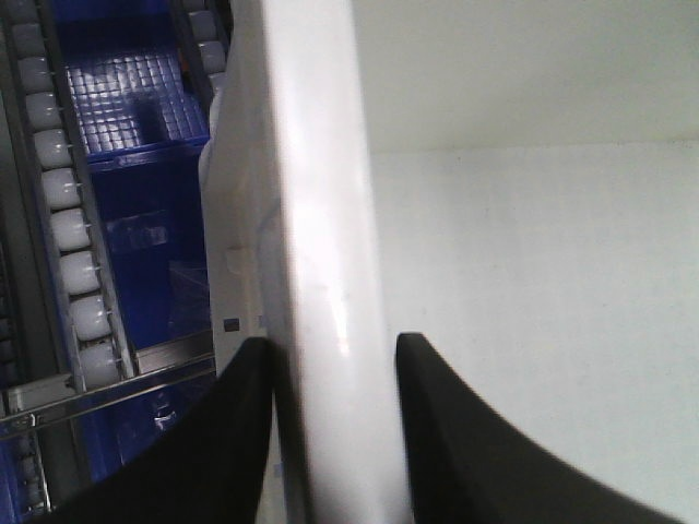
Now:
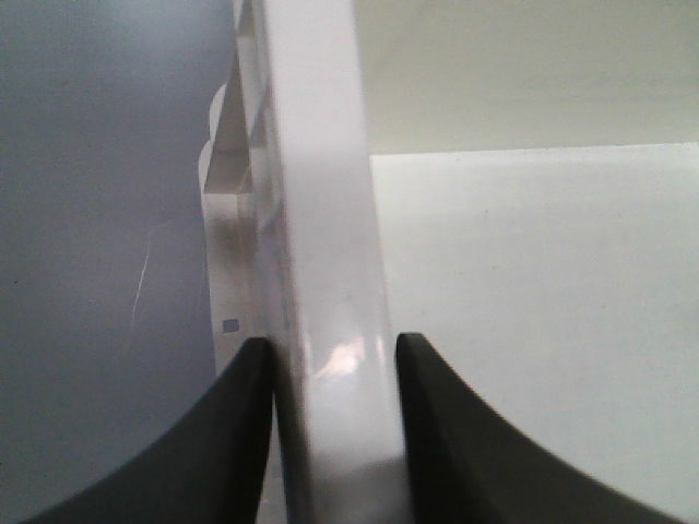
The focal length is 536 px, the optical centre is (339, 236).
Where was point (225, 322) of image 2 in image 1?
[226, 321]
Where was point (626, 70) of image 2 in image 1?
[627, 68]
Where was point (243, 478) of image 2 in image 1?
on the gripper
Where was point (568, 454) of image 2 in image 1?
[569, 454]
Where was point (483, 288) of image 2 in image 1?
[483, 287]
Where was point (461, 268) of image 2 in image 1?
[461, 266]
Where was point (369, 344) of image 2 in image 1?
moved
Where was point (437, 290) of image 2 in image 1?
[437, 289]
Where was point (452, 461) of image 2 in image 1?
on the gripper
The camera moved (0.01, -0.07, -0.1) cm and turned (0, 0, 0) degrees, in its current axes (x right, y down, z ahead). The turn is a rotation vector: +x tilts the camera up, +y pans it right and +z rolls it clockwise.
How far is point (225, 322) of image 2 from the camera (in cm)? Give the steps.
In image 1: (226, 321)
Lens distortion: small
Corrected for the turn = (226, 321) rotated by (0, 0, 0) degrees = (226, 321)
Shift in x = 226 - 225 = 1 px, too small to triangulate
Estimated depth ~ 33.9 cm
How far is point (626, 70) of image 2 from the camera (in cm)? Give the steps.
In image 1: (627, 68)
Lens distortion: small
Corrected for the turn = (627, 68) rotated by (0, 0, 0) degrees = (627, 68)
Shift in y = 68 - 70 = -2 px, too small to triangulate
Estimated depth ~ 26.5 cm
